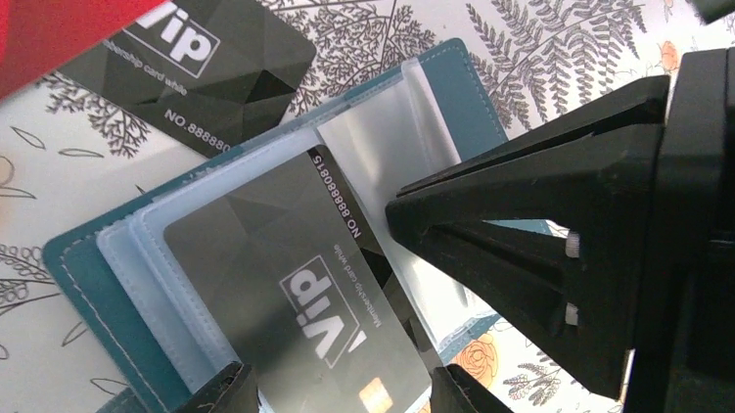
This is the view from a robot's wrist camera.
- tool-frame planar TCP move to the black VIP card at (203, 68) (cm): 4.3 to the left and 6.3 up
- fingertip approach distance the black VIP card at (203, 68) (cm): 6.4
